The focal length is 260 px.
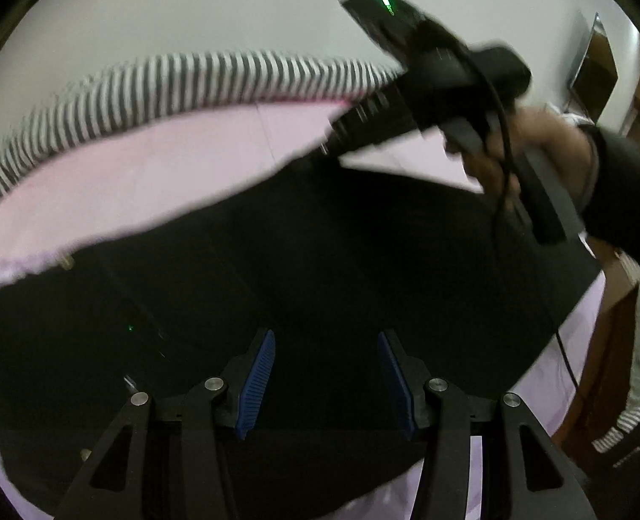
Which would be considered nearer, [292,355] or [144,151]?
[292,355]

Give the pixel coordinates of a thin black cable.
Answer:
(565, 352)

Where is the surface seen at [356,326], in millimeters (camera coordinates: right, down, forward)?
(22, 40, 154)

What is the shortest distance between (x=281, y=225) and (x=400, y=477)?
0.588 ft

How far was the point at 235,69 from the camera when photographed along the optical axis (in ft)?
0.895

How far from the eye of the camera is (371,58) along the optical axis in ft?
1.529

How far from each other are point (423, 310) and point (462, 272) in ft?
0.190

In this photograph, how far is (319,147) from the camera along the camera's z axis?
18.4 cm

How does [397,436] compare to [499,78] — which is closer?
[499,78]

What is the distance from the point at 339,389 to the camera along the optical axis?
0.434 feet

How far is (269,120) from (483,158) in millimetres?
275

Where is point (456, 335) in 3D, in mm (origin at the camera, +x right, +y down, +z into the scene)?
(96, 53, 161)

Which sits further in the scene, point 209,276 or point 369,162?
point 369,162

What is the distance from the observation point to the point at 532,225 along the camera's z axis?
12.7cm

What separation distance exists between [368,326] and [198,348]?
102mm

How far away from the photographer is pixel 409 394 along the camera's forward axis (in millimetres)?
72

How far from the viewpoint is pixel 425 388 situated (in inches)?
2.84

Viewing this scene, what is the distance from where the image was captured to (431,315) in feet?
0.546
